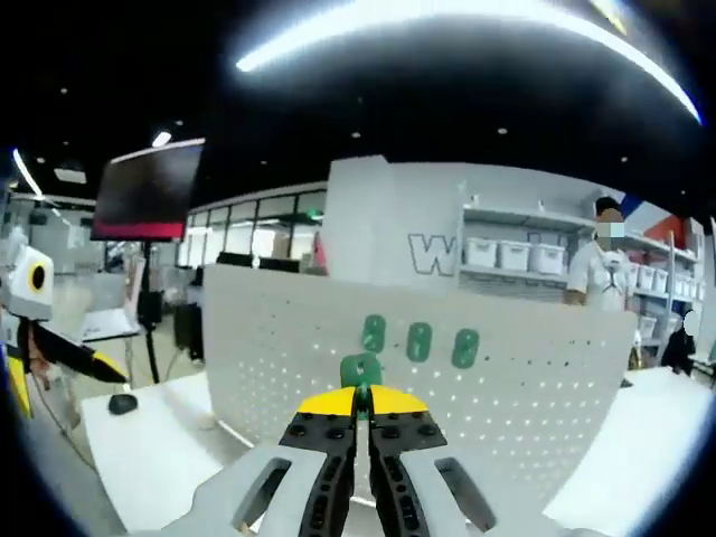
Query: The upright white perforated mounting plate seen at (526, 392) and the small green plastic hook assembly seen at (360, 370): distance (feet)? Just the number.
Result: 0.7
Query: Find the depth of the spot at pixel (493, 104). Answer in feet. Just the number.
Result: 4.9
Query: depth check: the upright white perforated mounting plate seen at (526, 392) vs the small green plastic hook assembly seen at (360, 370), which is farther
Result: upright white perforated mounting plate
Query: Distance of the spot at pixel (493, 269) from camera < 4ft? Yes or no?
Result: No.
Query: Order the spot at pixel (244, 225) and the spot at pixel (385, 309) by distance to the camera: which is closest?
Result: spot at pixel (385, 309)
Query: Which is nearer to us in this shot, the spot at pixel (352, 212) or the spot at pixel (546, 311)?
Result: spot at pixel (546, 311)
